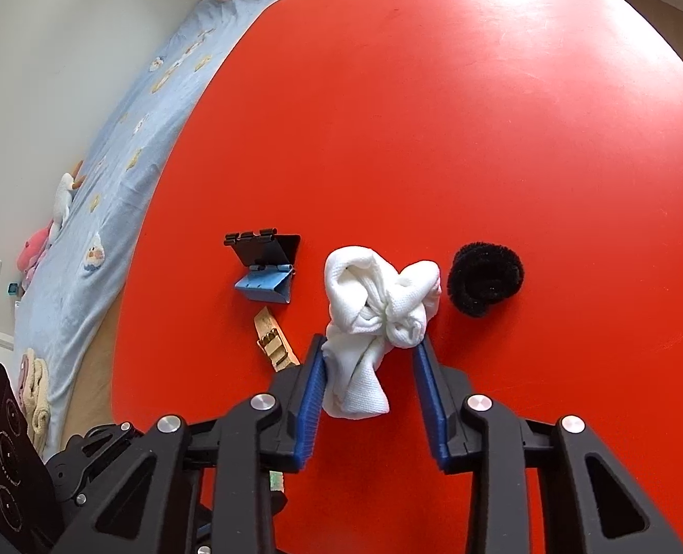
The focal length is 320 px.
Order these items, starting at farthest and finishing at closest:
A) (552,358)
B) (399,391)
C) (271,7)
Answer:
(271,7), (399,391), (552,358)

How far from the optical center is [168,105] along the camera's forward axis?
25.66 inches

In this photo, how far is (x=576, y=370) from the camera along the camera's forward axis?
95 mm

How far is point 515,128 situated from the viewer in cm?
13.8

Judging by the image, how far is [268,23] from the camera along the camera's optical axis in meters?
0.381

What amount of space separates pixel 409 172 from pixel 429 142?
0.023 meters

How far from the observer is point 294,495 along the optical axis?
13.4 cm

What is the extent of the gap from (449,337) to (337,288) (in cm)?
5.7

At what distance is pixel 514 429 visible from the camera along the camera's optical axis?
64 millimetres

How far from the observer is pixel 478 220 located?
13.5 centimetres

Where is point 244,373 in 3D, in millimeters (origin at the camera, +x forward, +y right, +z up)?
(172, -56, -56)

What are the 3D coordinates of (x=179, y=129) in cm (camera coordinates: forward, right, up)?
(51.7, -32.5, 28.3)

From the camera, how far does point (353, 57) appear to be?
0.743 ft

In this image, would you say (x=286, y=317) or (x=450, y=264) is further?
(x=286, y=317)

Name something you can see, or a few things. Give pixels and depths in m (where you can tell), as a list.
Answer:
- knotted white cloth (378,313): 0.101 m
- black fuzzy ring (485,280)
- bed (110,138): 1.023 m

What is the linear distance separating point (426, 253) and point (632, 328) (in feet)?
0.332

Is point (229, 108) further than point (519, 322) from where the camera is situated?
Yes
